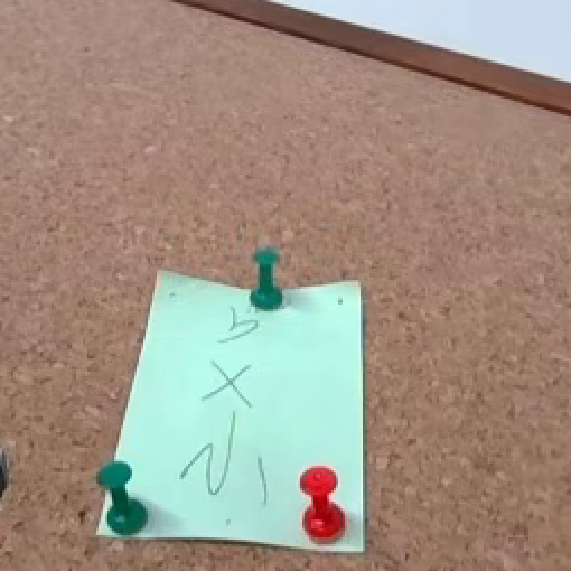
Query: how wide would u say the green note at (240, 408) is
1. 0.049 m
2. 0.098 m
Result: 1. 0.049 m
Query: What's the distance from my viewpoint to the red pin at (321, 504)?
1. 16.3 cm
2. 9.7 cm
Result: 1. 16.3 cm
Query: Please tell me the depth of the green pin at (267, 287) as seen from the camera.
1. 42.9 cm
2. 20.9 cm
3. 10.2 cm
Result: 2. 20.9 cm
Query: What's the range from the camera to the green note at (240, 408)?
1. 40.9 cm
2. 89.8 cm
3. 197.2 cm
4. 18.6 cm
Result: 4. 18.6 cm
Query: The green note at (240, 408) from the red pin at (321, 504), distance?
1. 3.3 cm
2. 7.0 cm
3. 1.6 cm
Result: 1. 3.3 cm
